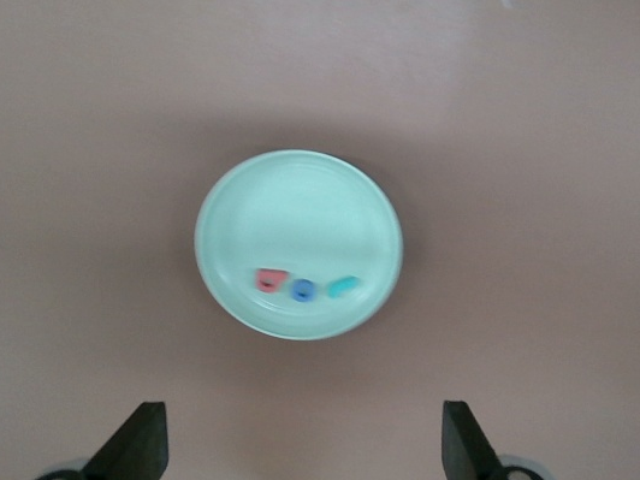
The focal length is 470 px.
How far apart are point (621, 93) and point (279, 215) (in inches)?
13.45

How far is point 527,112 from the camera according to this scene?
0.426 metres

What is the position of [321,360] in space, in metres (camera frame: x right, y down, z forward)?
(0.002, 0.135, 0.527)

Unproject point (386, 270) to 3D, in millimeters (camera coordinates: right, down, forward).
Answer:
(67, 30, 468)

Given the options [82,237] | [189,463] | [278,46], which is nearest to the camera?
[278,46]

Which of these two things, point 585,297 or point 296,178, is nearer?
point 296,178

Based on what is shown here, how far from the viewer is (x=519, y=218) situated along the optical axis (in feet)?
1.519

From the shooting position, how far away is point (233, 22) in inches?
16.08

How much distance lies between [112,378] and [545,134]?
0.534 meters

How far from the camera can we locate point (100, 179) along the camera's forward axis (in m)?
0.462

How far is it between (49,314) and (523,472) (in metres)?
0.537

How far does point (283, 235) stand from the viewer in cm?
47.4

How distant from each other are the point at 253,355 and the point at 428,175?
0.276 m

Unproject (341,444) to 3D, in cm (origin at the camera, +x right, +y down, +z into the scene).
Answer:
(2.6, 24.9, 56.9)

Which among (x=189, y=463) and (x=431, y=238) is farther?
(x=189, y=463)

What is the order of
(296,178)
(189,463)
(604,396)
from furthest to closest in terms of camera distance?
(189,463) → (604,396) → (296,178)

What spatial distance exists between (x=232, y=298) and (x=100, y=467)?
0.372 m

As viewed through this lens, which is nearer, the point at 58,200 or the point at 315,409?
the point at 58,200

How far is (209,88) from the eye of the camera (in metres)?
0.428

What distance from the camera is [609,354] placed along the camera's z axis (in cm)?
51.5

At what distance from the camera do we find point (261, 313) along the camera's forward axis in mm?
495

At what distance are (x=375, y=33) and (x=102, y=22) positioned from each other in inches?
9.48

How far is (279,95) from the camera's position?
1.407ft
